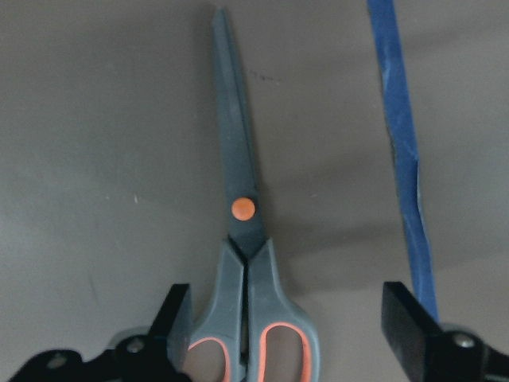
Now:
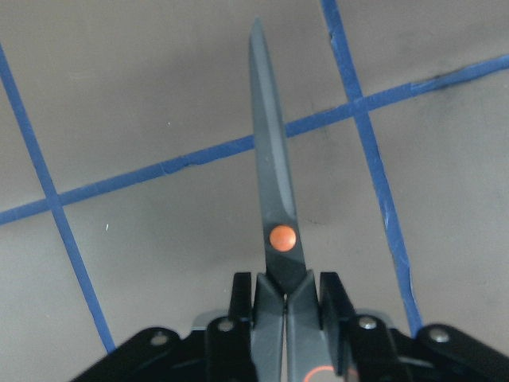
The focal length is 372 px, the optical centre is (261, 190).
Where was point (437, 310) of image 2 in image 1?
[456, 234]
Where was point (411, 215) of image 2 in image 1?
[429, 67]
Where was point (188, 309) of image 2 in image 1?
[46, 232]
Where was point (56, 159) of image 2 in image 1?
out of view
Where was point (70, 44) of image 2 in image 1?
out of view
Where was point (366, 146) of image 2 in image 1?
out of view
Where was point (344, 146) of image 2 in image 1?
out of view
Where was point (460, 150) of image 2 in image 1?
out of view
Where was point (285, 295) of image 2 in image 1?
moved
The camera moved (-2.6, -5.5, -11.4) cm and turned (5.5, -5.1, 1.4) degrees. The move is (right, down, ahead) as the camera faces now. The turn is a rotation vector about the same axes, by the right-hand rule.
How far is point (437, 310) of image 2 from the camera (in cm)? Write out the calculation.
Same point in image 1: (456, 234)
Lens distortion: small
Without the rotation = (456, 234) rotated by (-5.5, 5.1, -1.4) degrees = (506, 269)
Parallax in x = 506 - 437 = 69 px
Pixels from centre = 506 - 261 = 245 px
Depth = (focal length × move right - pixels from centre × move ahead) / parallax = (372 × (-2.6) - 245 × (-11.4)) / 69 = (-967.2 - (-2793)) / 69 = 1825.8 / 69 = 26.5 cm
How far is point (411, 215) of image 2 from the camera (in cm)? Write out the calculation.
Same point in image 1: (429, 67)
Lens distortion: small
Without the rotation = (429, 67) rotated by (-5.5, 5.1, -1.4) degrees = (463, 96)
Parallax in y = 96 - 215 = -119 px
Pixels from centre = 96 - 190 = -94 px
Depth = (focal length × move down - pixels from centre × move ahead) / parallax = (372 × (-5.5) - (-94) × (-11.4)) / (-119) = (-2046 - 1071.6) / (-119) = -3117.6 / (-119) = 26.2 cm
